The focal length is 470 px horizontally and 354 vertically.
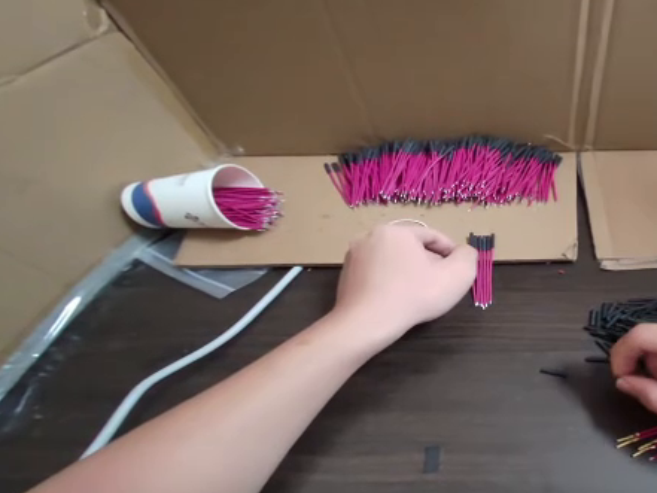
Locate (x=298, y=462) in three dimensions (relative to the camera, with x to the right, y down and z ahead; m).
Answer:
(-0.019, 0.186, 0.335)

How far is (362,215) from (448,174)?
0.327 ft

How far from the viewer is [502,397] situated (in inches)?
12.27

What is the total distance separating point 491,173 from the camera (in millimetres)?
457

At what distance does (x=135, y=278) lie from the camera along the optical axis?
0.535 metres

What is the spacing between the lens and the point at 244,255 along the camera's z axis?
50.2 centimetres

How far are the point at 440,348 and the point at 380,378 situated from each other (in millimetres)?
51

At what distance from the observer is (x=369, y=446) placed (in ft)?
1.057

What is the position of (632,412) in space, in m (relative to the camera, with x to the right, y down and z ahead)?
(0.197, 0.152, 0.270)

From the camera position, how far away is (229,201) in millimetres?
519

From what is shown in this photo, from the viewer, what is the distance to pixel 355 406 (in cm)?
34.8

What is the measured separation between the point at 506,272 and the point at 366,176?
20.0cm

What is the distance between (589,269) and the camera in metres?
0.374

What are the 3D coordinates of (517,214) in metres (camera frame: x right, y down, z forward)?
(0.170, -0.043, 0.431)

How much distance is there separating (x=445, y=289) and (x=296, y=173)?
0.959 ft

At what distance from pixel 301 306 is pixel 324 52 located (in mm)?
292

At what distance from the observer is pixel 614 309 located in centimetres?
32.9
